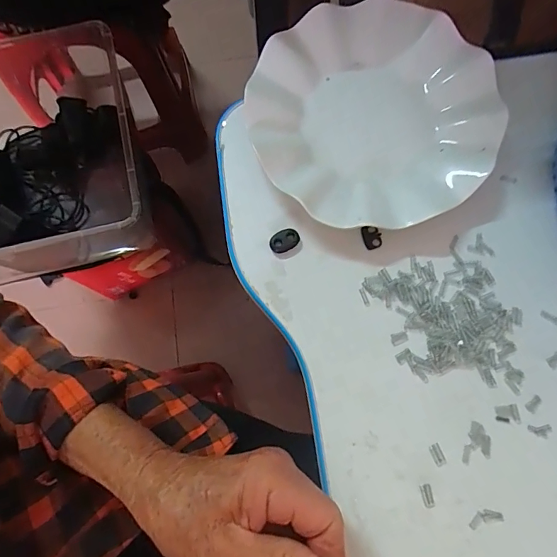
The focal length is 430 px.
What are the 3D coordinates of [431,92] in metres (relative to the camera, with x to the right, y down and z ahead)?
(0.120, -0.146, 0.337)

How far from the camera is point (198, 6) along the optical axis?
3.362ft

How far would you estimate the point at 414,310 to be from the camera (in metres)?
0.294

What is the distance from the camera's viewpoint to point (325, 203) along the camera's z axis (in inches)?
11.81

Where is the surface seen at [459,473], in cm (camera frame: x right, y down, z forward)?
(11.3, 12.2, 26.9)

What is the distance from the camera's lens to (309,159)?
1.037 feet

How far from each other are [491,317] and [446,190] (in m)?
0.093

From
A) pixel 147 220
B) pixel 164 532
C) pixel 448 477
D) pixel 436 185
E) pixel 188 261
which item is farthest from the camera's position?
pixel 188 261

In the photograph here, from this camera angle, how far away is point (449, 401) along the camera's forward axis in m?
0.280

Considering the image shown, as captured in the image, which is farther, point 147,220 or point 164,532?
point 147,220

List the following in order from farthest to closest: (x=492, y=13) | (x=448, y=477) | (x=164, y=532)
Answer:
(x=492, y=13), (x=448, y=477), (x=164, y=532)

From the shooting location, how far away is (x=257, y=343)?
3.075 feet

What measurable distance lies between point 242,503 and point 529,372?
202mm

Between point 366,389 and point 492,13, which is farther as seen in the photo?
point 492,13

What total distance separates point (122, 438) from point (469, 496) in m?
0.217

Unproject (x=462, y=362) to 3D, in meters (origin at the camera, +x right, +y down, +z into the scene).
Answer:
(0.122, 0.056, 0.285)

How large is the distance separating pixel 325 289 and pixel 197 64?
3.707 ft

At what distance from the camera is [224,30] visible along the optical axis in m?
1.118

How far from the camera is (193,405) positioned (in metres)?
0.403

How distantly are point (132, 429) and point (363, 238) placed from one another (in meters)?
0.202

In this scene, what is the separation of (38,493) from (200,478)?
0.554ft

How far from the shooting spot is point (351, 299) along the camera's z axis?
298mm

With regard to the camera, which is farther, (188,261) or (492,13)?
(188,261)
